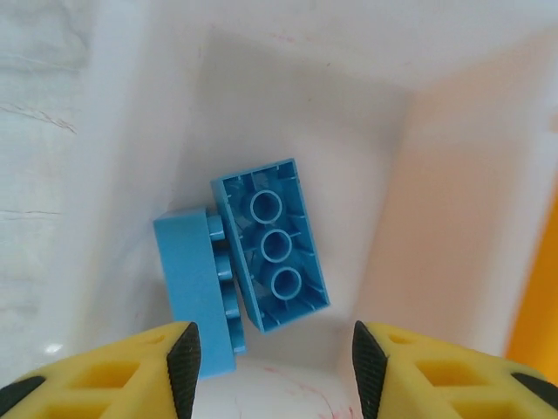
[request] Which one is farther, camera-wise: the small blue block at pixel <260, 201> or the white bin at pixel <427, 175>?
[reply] The white bin, I'd say.
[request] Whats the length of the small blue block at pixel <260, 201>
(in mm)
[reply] Best guess, 63 mm.
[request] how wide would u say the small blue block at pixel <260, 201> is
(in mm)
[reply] I'd estimate 32 mm.
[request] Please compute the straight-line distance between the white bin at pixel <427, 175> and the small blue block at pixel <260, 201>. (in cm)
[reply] Straight line: 8.4 cm.
